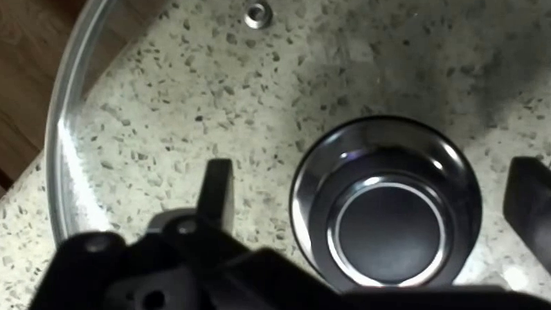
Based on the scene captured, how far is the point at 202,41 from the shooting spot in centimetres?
19.9

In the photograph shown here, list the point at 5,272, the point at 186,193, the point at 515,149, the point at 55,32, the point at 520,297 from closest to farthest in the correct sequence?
the point at 520,297
the point at 515,149
the point at 186,193
the point at 5,272
the point at 55,32

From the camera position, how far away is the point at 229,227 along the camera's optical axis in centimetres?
13.9

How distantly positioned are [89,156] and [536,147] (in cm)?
17.6

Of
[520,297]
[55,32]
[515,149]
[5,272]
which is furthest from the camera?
[55,32]

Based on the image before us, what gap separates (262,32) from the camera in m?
0.19

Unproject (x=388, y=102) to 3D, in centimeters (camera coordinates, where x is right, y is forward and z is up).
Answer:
(4.3, 19.1, 2.0)

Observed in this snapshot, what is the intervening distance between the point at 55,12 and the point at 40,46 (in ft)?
0.27

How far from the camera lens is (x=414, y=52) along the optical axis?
0.19 m

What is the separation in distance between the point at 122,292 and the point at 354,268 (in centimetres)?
6.9

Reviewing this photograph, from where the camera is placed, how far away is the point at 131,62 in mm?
205

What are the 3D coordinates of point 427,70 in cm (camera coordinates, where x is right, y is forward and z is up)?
(5.6, 18.7, 3.1)

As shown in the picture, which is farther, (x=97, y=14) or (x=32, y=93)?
(x=32, y=93)

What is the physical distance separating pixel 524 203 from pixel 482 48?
0.204 ft

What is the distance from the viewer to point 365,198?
146 mm

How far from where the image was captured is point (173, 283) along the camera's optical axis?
0.378 ft

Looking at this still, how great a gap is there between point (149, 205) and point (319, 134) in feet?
0.25

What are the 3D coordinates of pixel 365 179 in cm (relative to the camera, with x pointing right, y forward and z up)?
(2.6, 14.6, -0.7)

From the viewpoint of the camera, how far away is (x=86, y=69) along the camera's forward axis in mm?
203

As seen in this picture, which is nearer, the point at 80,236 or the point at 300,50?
the point at 80,236

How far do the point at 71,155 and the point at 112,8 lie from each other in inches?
2.53

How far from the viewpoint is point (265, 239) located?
0.21 metres

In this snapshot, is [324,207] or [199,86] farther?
[199,86]
